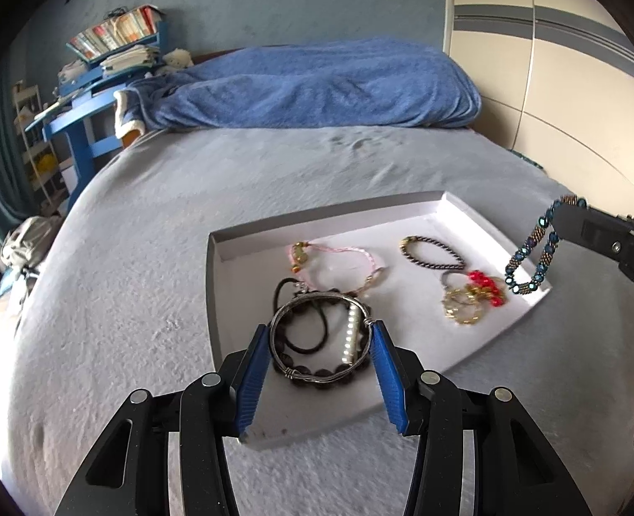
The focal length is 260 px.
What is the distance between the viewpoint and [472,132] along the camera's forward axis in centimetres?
82.6

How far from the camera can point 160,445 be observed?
54 millimetres

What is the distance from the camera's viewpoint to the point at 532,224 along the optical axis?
1.080 ft

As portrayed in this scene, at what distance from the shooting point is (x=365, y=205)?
0.276 metres

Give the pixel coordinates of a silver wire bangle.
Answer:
[280, 321]

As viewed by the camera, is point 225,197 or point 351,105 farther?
point 351,105

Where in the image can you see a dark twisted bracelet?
(433,252)

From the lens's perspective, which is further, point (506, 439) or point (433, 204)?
point (433, 204)

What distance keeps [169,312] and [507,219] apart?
18.94 inches

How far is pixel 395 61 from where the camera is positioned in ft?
2.472

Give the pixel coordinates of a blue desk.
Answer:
(85,100)

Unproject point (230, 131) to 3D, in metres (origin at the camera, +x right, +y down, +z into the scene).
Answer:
(-0.266, -0.390, 0.692)

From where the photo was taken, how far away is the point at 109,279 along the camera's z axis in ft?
0.734

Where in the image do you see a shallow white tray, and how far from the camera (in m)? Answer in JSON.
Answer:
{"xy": [239, 250], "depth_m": 0.249}

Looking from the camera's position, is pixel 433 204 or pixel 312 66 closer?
pixel 433 204

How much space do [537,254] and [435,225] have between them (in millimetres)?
174

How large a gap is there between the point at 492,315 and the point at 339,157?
39.2 cm

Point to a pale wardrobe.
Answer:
(551,96)

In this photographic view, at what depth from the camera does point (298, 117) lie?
754mm

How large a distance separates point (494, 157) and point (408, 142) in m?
0.294

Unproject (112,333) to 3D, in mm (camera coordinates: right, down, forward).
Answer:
(-192, 67, 175)

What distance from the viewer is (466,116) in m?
0.760

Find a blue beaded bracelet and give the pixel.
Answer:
(530, 258)
